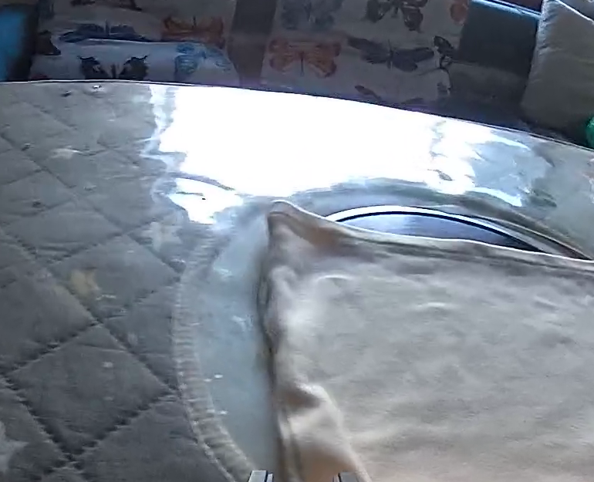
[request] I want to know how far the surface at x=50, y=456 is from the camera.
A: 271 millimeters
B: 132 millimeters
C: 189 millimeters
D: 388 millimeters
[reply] C
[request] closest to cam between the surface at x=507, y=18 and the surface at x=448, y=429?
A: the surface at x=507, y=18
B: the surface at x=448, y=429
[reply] B
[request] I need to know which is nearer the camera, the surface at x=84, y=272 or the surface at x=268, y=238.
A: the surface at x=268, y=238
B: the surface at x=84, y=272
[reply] B
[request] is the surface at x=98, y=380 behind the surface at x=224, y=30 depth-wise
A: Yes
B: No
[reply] B
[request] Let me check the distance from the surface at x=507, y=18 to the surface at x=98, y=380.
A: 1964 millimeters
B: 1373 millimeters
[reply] A
